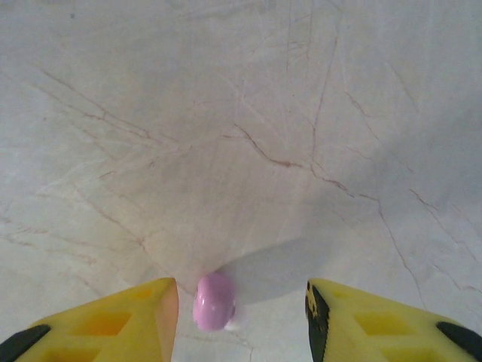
(1) At what distance from the camera does the pink earbud appear? No need to be exact.
Solution: 106 mm from the camera.
(2) To aim at the pink earbud, where should the TCP go, across and up or down? No need to be exact.
Solution: 10 mm left and 13 mm down should do it.
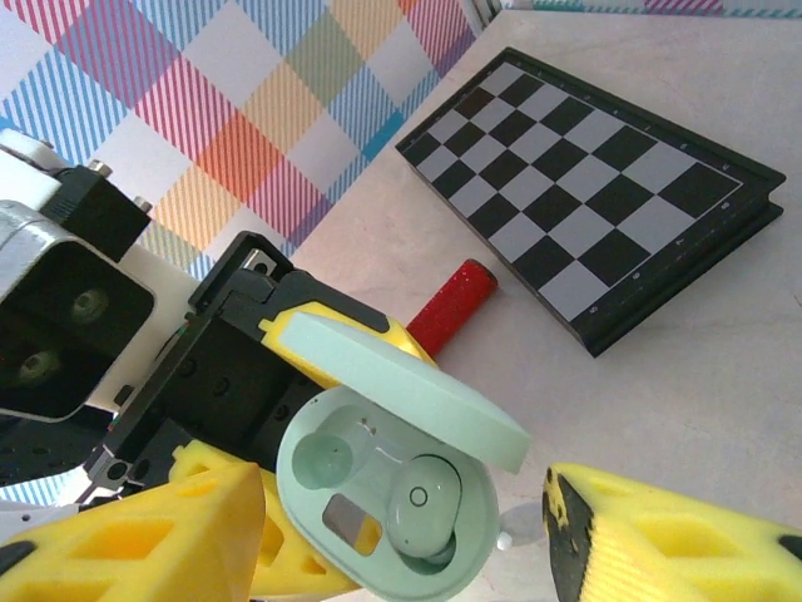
(3) At what distance from the camera does the red cylinder at column 453, row 305 appear? No need to be exact.
Solution: 460 mm from the camera.
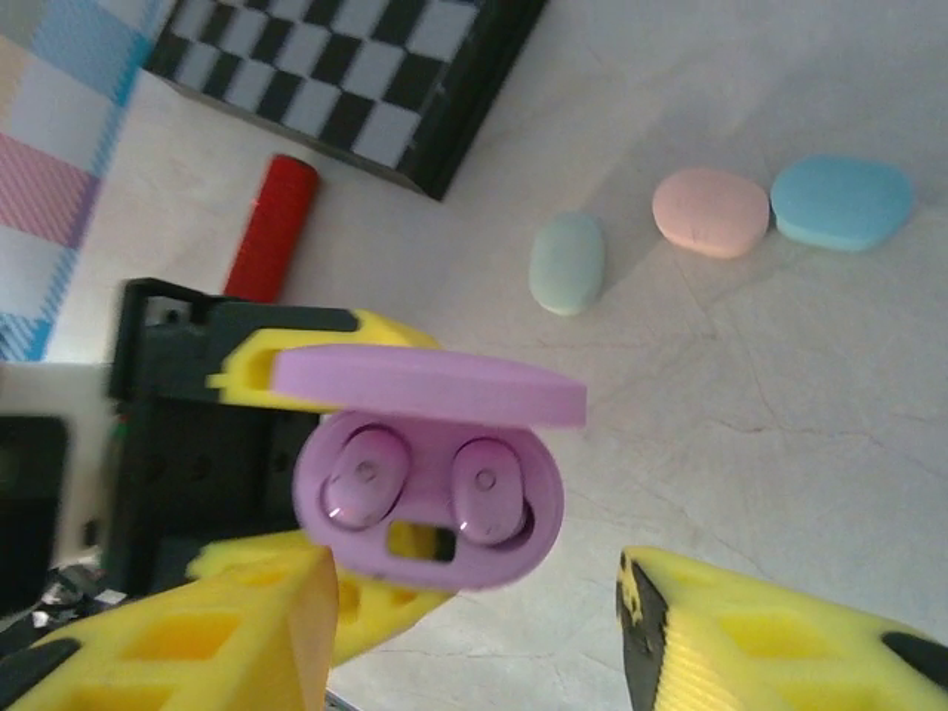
(4) At what distance from the camera does the red cylinder appear? No need to be exact.
Solution: 443 mm from the camera.
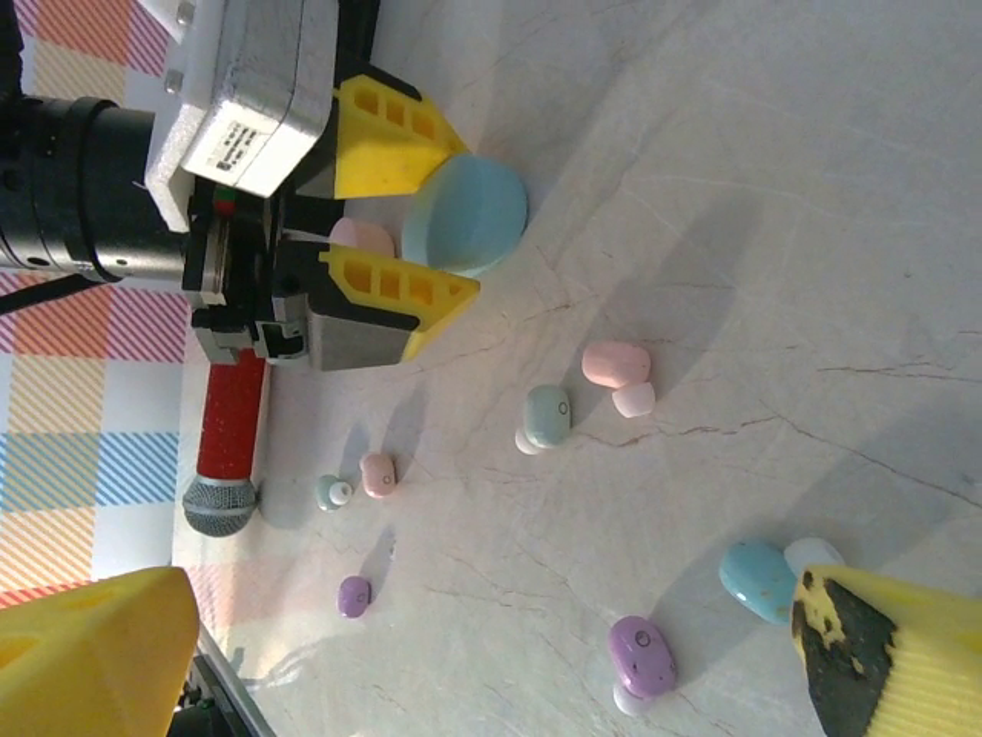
(5) At what distance from the camera does the red microphone at column 230, row 439 appear? No need to be exact.
Solution: 434 mm from the camera.
